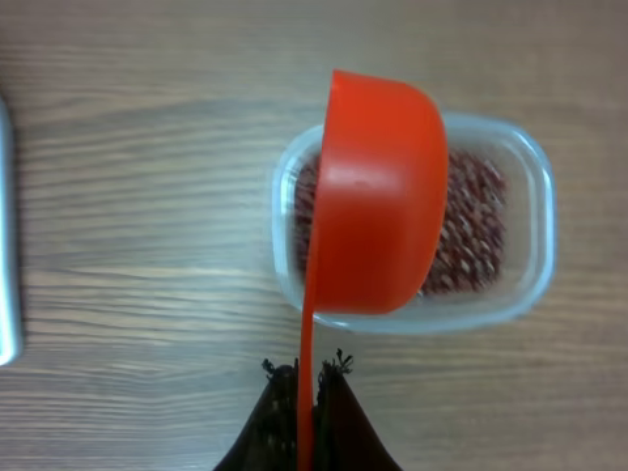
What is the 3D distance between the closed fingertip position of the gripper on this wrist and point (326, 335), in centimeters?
21.2

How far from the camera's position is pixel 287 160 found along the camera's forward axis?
0.227 meters

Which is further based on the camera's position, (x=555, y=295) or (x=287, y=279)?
(x=555, y=295)

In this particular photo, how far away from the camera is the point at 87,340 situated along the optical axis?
29.5 centimetres

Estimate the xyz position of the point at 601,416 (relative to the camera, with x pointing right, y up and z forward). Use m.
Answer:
(0.215, -0.136, 0.314)

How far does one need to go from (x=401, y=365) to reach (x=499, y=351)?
7.4 cm

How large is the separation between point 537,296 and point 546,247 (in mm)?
28

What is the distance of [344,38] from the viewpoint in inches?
11.91

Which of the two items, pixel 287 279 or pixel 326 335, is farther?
pixel 326 335

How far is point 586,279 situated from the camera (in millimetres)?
312

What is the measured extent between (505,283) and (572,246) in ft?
0.317

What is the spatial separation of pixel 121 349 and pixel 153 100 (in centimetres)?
17.6

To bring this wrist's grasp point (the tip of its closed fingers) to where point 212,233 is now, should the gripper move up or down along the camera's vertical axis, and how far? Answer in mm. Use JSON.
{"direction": "up", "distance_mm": 36}

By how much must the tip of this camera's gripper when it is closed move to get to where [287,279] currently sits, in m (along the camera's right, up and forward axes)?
(-0.015, 0.011, 0.134)

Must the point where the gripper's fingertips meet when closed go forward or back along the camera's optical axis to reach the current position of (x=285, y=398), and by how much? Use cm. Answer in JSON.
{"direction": "back", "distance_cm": 2.0}

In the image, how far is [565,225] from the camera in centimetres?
31.1

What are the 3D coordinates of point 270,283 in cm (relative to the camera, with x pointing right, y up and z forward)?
(-3.1, -3.4, 30.2)

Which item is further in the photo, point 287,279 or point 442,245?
point 442,245

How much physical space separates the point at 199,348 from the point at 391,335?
0.137 meters

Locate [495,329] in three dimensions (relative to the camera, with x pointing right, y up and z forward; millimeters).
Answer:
(133, -69, 309)

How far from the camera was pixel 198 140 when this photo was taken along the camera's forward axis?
29.8cm

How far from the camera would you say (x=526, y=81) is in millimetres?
309

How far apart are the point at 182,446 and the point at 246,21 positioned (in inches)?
11.96

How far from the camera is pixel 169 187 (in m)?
0.297

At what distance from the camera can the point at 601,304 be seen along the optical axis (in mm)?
313

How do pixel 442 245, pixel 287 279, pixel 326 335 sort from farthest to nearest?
1. pixel 326 335
2. pixel 442 245
3. pixel 287 279

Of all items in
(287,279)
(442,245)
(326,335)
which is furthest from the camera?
(326,335)
